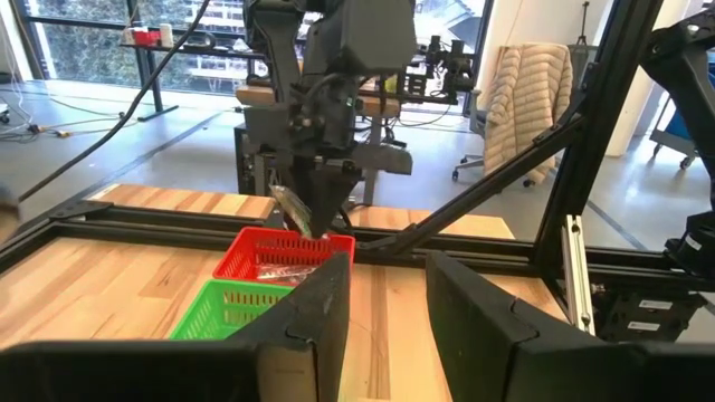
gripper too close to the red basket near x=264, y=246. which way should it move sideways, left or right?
Right
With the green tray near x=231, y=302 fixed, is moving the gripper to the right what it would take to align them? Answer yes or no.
No
